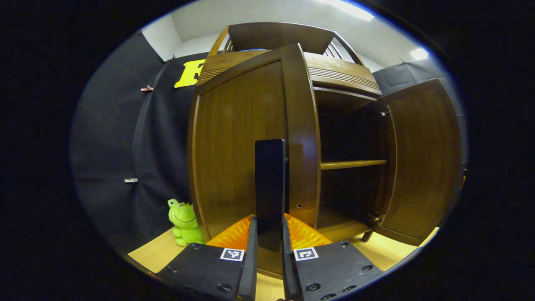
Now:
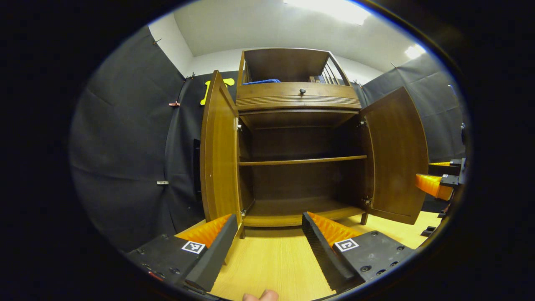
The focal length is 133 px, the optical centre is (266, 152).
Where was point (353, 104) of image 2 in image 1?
[371, 88]
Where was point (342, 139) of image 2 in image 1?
[348, 132]
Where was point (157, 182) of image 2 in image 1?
[125, 180]
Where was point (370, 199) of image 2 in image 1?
[381, 216]
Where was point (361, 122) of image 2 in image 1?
[381, 113]
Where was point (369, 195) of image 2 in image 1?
[380, 211]
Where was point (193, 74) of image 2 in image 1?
[173, 57]
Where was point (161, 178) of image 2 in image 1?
[131, 175]
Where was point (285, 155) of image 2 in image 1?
hidden
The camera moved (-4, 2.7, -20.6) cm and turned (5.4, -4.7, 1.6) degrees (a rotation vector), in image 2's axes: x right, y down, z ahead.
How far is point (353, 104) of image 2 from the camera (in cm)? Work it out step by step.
Match in image 1: (371, 88)
Lens distortion: too large to triangulate
Depth by eye ≈ 49.5 cm
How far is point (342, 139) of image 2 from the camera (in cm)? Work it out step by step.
Match in image 1: (348, 132)
Lens distortion: too large to triangulate
Depth by eye ≈ 71.2 cm
